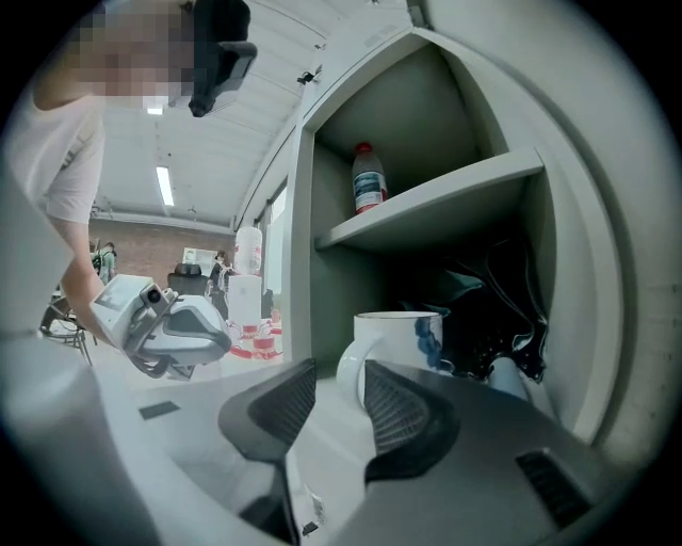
### How far back from the lens is the dark crumpled bag at 485,304? Answer in a sentence.
The distance between the camera and the dark crumpled bag at 485,304 comes out to 0.16 meters.

### What is the distance between the dark crumpled bag at 485,304 and the plastic bottle at 368,179, measured point to point? Answer in a sentence.
From the dark crumpled bag at 485,304 to the plastic bottle at 368,179 it is 0.26 meters.

### How far back from the lens is pixel 256,162? Answer in a sentence.
From the lens, pixel 256,162 is about 2.13 meters away.

### Quick check: how far is pixel 252,279 from pixel 215,322? Answer in a sentence.
The distance separating pixel 252,279 and pixel 215,322 is roughly 1.31 meters.

### How far back from the lens is pixel 307,164? Answer in a sentence.
Pixel 307,164 sits 0.23 meters from the camera.

